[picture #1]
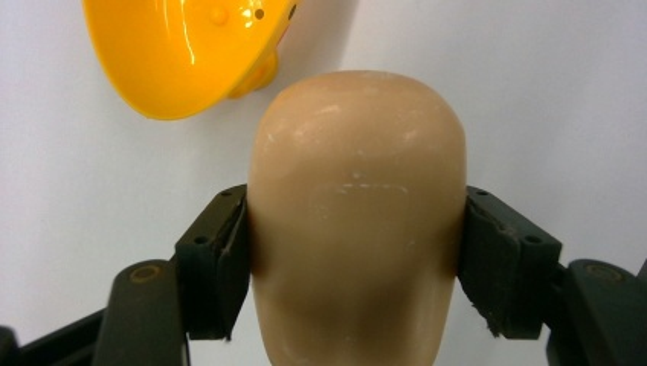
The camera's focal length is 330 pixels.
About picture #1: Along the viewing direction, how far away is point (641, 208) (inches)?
6.6 in

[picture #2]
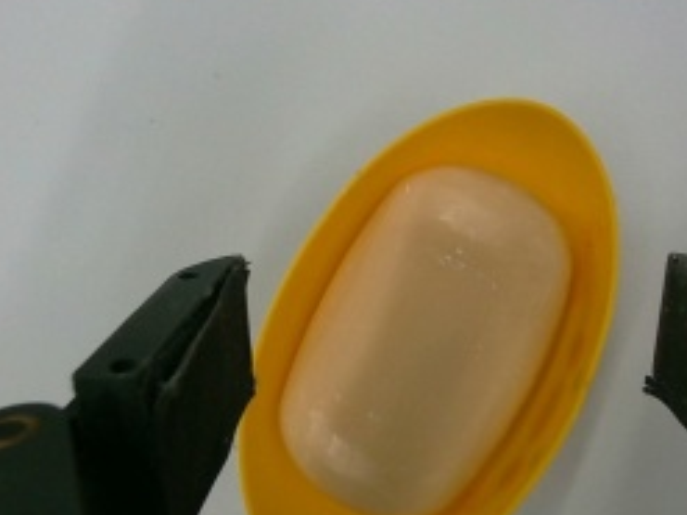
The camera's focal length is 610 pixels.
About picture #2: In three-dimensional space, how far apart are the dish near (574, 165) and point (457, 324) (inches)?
2.0 in

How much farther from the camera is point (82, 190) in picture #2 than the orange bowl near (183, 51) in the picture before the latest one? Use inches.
4.3 in

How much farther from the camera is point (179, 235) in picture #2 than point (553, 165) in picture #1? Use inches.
2.5 in

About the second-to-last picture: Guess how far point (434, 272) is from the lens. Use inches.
3.3 in

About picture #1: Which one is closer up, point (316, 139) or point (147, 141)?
point (316, 139)

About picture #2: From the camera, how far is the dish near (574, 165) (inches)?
6.0 in

